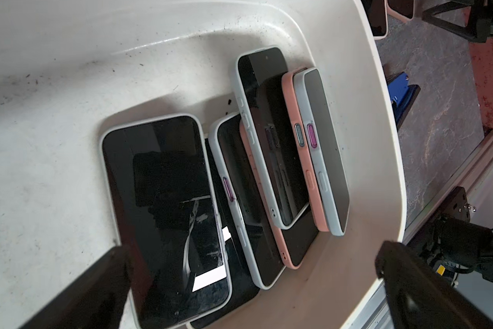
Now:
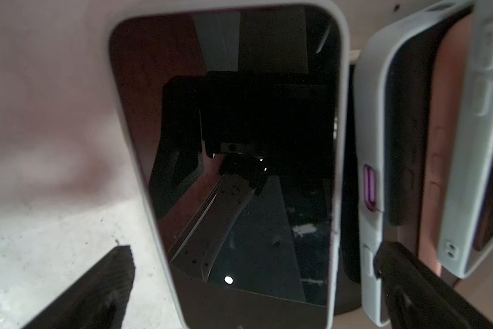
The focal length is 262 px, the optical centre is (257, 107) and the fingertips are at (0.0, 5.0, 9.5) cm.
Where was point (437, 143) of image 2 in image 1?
[251, 162]
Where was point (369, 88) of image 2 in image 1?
[213, 142]
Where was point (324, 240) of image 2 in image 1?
[212, 221]
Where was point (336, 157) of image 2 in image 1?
[208, 179]
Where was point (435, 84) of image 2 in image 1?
[242, 137]
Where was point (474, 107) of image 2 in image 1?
[251, 141]
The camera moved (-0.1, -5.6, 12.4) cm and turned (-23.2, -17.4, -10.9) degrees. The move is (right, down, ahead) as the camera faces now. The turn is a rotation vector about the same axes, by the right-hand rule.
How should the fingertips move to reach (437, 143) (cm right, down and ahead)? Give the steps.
Same point in image 1: (251, 162)
Lens distortion: small
Without the rotation = (251, 162) rotated by (23.2, 17.4, 10.9) degrees = (333, 60)
Disparity in x = 333 - 437 = -104 px
Pixels from centre = 333 - 257 = 76 px
Depth = (focal length * move right - pixels from centre * move ahead) / disparity = (262 * (-0.1) - 76 * 12.4) / (-104) = (-26.2 - 942.4) / (-104) = -968.6 / (-104) = 9.3 cm
Right of the camera = (x - centre x) * depth / focal length = (437 - 257) * 9.3 / 262 = 6.4 cm
Down from the camera = (y - centre y) * depth / focal length = (143 - 107) * 9.3 / 262 = 1.3 cm
From the fingertips = (right, down, depth) - fingertips = (6.4, 1.3, 9.3) - (0.0, 5.0, 9.5) = (6.4, -3.7, -0.2) cm
Between the fingers? no
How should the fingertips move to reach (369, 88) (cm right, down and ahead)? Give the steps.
Same point in image 1: (213, 142)
Lens distortion: small
Without the rotation = (213, 142) rotated by (23.2, 17.4, 10.9) degrees = (298, 32)
Disparity in x = 298 - 369 = -71 px
Pixels from centre = 298 - 257 = 41 px
Depth = (focal length * move right - pixels from centre * move ahead) / disparity = (262 * (-0.1) - 41 * 12.4) / (-71) = (-26.2 - 508.4) / (-71) = -534.6 / (-71) = 7.5 cm
Right of the camera = (x - centre x) * depth / focal length = (369 - 257) * 7.5 / 262 = 3.2 cm
Down from the camera = (y - centre y) * depth / focal length = (88 - 107) * 7.5 / 262 = -0.5 cm
From the fingertips = (right, down, depth) - fingertips = (3.2, -0.5, 7.5) - (0.0, 5.0, 9.5) = (3.2, -5.5, -2.0) cm
Between the fingers? no
